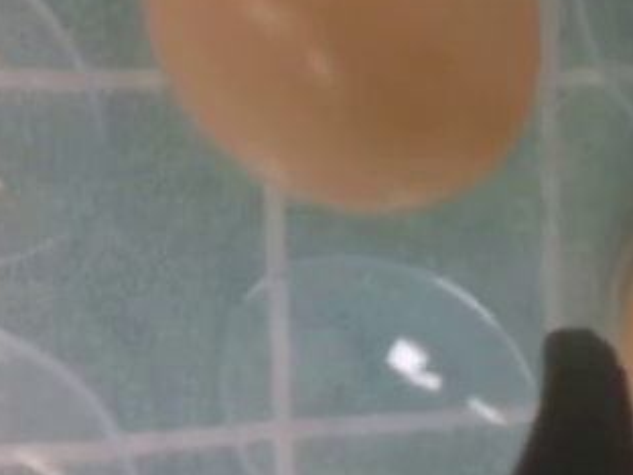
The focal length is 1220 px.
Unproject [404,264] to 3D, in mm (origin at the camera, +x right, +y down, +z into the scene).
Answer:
(12, 4, 172)

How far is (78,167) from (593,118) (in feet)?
0.240

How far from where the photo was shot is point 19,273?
163mm

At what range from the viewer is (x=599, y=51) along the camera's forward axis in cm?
17.6

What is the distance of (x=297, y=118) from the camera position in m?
0.136

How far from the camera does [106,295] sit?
164mm

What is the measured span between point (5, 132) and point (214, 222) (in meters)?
0.029

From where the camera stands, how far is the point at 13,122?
6.36 inches

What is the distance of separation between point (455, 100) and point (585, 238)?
0.046 m

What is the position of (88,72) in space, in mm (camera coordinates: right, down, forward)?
(-29, -22, 162)

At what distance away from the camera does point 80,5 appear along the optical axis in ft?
0.530

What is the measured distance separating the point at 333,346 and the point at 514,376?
0.027 meters

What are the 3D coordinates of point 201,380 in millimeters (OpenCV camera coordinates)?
(-15, 19, 167)

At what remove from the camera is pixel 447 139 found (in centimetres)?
14.1

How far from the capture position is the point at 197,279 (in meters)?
0.167

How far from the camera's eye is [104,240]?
164 mm
